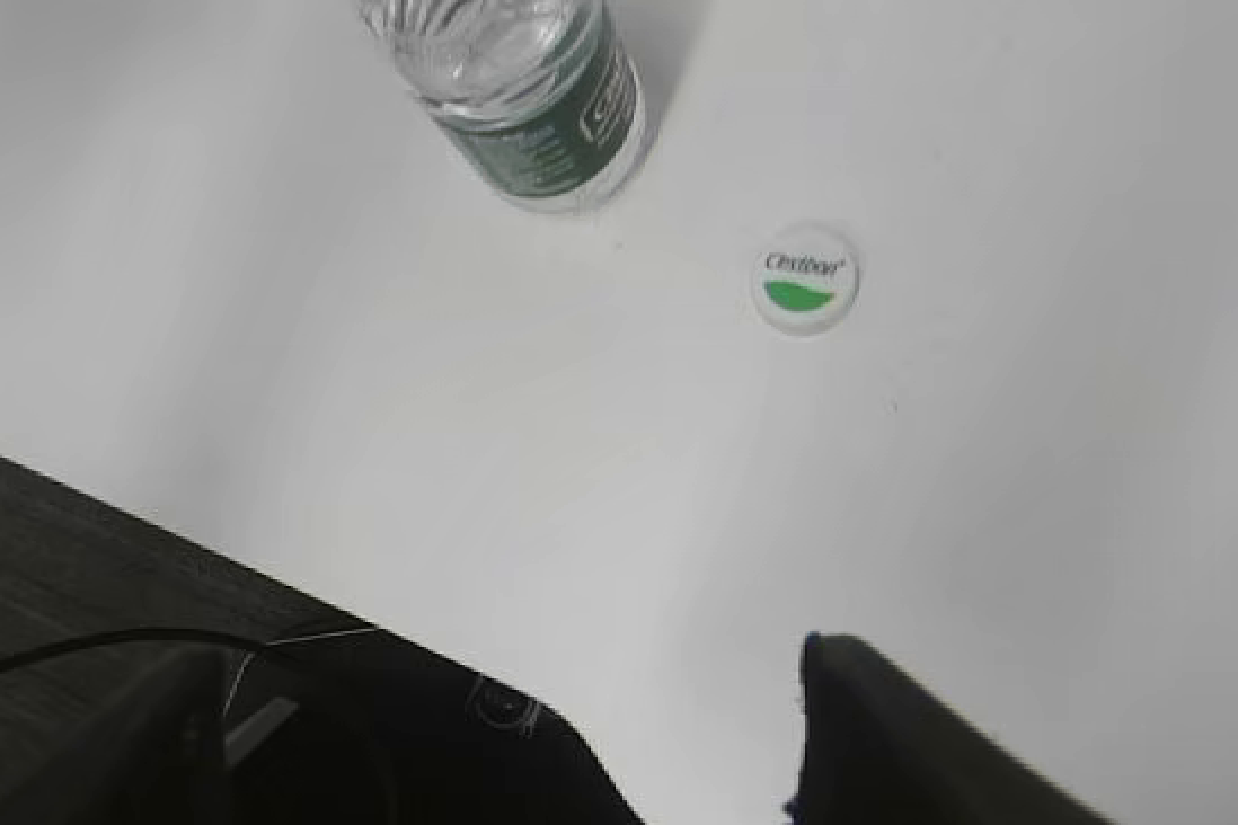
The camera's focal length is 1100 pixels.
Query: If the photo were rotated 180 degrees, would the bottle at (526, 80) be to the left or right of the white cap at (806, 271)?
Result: right
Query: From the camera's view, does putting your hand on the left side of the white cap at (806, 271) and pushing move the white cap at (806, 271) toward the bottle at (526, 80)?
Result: no
